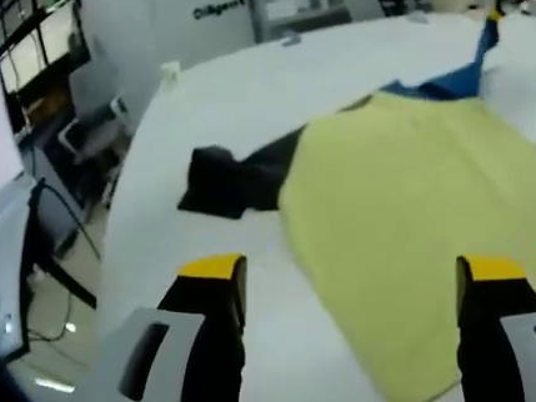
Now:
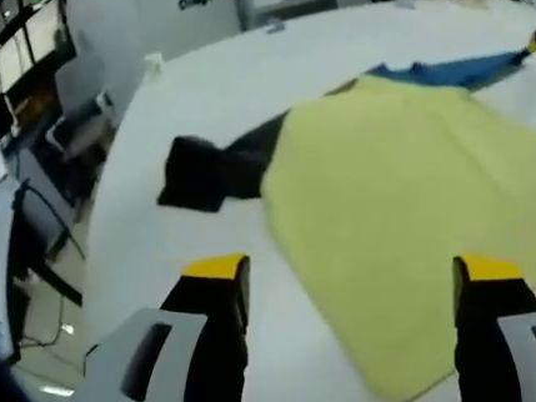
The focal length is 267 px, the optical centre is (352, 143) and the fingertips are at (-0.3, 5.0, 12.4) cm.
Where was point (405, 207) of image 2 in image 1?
[415, 219]
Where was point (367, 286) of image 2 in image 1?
[378, 294]
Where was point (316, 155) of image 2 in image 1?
[332, 169]
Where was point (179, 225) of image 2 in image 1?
[201, 231]
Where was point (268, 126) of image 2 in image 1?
[285, 141]
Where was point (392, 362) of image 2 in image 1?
[401, 367]
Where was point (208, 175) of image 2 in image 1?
[227, 187]
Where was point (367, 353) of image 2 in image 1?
[378, 359]
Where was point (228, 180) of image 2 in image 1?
[247, 192]
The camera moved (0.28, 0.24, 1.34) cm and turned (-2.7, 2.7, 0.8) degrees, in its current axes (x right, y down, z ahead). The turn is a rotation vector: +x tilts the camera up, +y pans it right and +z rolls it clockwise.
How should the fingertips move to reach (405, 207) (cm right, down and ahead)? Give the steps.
Match in image 1: (415, 219)
Lens distortion: small
Without the rotation = (415, 219) rotated by (2.7, -2.7, -0.8) degrees = (402, 204)
Shift in x = 402 - 405 = -3 px, too small to triangulate
Depth by eye: about 25.6 cm
Right of the camera: about 5.3 cm
Down from the camera: about 6.5 cm
Offset = (right, down, depth) - fingertips = (5.3, 6.5, 25.6) - (-0.3, 5.0, 12.4) = (5.6, 1.5, 13.2) cm
If I closed now, would that point be between the fingertips? no
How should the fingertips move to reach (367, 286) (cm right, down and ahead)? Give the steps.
Match in image 1: (378, 294)
Lens distortion: too large to triangulate
Depth by eye: about 19.6 cm
Right of the camera: about 1.3 cm
Down from the camera: about 11.8 cm
Offset = (right, down, depth) - fingertips = (1.3, 11.8, 19.6) - (-0.3, 5.0, 12.4) = (1.6, 6.8, 7.2) cm
If I closed now, would that point be between the fingertips? no
